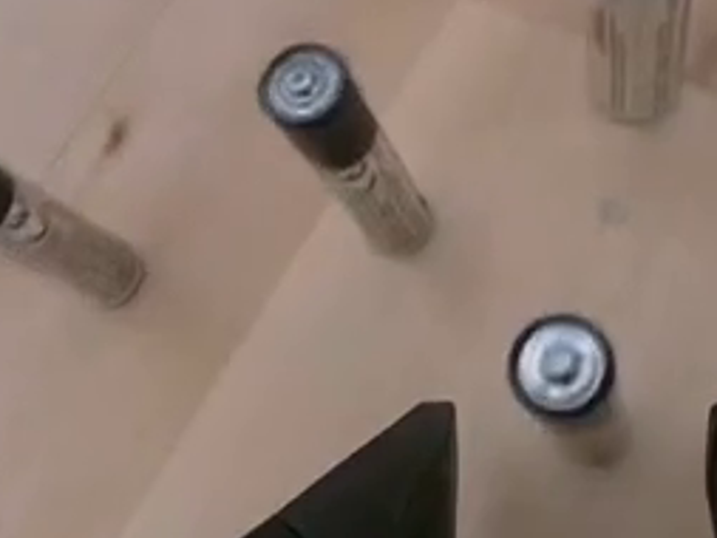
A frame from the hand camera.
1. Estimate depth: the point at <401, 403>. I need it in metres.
The camera is 0.135 metres from the point at <401, 403>.
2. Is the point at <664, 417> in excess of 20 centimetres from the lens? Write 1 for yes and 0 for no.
0
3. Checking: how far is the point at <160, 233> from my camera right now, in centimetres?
Its depth is about 15.6 centimetres.
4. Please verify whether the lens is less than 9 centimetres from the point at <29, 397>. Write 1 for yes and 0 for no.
0
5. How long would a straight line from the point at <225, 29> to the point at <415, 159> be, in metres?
approx 0.044 metres
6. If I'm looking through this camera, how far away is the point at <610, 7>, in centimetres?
The depth is 11.0 centimetres.
